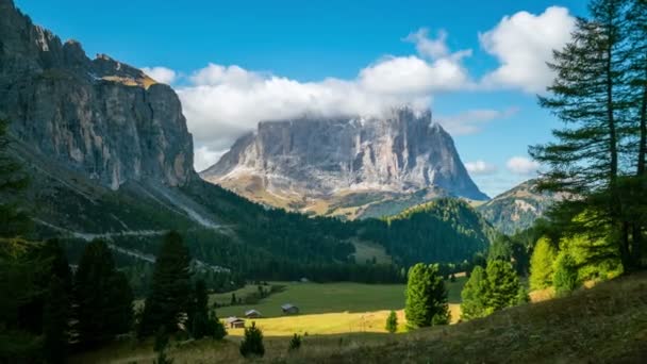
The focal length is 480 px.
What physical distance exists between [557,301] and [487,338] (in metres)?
5.13

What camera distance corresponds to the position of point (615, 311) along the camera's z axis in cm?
1602

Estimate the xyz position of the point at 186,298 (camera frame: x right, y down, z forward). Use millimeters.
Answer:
(-11046, 9413, 38875)

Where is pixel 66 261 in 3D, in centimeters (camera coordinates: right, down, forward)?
(-2073, 639, 3881)

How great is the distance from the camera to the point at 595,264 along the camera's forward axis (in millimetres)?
22984

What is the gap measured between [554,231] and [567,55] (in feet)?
27.7

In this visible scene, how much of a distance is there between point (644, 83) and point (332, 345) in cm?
1793

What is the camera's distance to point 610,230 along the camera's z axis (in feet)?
71.4

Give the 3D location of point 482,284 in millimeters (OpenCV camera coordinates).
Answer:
(20745, 13390, 62750)

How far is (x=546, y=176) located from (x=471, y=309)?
148ft

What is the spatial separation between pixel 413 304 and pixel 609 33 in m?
46.6

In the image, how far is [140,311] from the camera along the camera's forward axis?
39.6 meters

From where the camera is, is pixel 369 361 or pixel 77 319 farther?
pixel 77 319

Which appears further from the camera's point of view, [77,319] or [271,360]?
[77,319]

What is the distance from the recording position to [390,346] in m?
18.4

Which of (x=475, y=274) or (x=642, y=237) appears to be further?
(x=475, y=274)

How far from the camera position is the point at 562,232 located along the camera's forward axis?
74.7ft

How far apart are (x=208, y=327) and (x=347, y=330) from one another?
4222 centimetres

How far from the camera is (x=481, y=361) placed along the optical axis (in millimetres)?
13625

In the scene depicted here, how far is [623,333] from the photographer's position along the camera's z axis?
41.9ft

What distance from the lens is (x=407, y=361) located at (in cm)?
1473

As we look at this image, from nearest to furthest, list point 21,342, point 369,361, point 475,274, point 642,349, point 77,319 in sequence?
point 642,349
point 369,361
point 21,342
point 77,319
point 475,274

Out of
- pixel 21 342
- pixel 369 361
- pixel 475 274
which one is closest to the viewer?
pixel 369 361
